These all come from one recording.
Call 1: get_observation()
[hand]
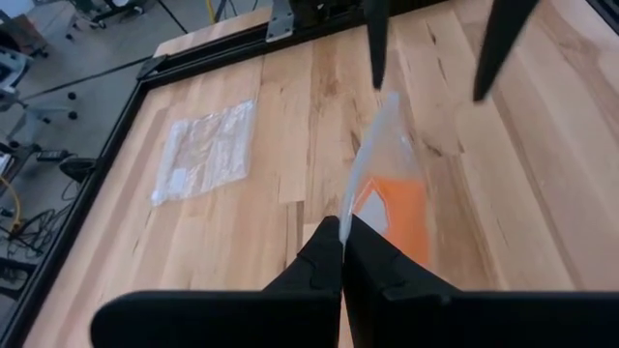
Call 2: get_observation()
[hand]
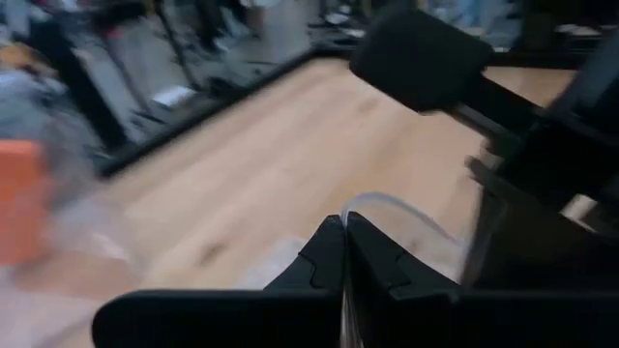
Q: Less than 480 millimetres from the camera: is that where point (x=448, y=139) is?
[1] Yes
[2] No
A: 1
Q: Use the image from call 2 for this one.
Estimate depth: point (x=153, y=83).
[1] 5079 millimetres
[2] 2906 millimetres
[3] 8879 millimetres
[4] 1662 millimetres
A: 2
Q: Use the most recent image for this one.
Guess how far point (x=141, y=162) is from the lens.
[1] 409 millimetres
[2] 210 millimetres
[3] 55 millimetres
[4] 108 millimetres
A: 1
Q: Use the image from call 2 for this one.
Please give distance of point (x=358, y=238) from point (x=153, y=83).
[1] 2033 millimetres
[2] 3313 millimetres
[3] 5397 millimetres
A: 2
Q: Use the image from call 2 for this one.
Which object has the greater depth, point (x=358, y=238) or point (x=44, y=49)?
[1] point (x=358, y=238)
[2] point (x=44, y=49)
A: 2
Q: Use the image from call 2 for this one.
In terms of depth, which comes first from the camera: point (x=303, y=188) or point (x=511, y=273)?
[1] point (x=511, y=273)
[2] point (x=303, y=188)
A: 1
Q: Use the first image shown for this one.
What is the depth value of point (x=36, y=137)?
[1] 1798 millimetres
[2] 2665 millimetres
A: 2
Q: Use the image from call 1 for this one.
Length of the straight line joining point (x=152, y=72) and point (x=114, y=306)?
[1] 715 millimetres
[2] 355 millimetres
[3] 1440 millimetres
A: 1
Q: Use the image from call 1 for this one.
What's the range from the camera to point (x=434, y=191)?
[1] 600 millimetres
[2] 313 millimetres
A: 2
